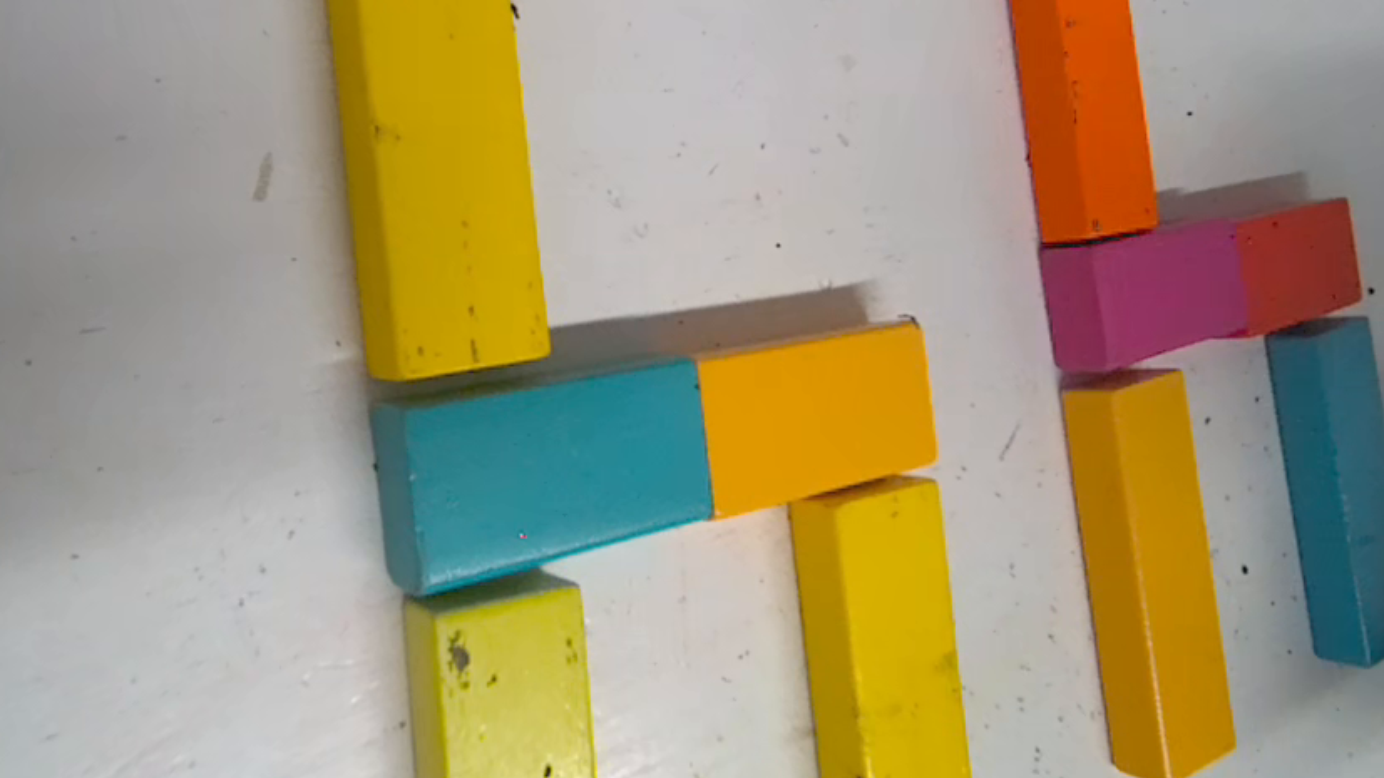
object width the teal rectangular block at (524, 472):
29 mm
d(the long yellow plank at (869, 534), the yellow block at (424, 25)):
130 mm
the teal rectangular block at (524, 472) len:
61 mm
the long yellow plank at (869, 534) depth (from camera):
230 mm
